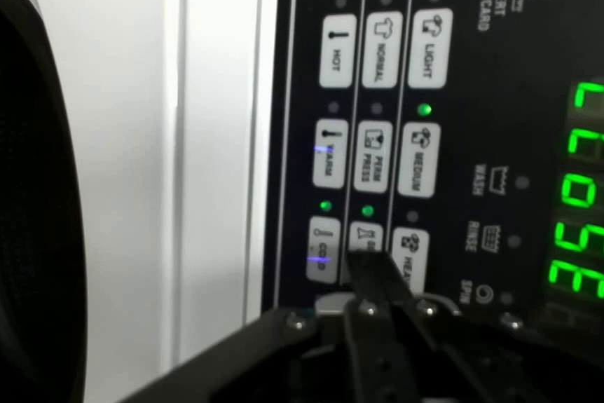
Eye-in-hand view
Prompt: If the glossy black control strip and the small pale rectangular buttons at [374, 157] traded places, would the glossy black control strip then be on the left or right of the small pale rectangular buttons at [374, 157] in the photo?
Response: left

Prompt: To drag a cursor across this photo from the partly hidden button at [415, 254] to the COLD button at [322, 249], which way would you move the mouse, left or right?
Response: left

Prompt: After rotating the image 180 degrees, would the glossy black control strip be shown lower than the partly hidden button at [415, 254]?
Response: yes

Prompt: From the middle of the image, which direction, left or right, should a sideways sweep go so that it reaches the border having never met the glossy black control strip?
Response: left

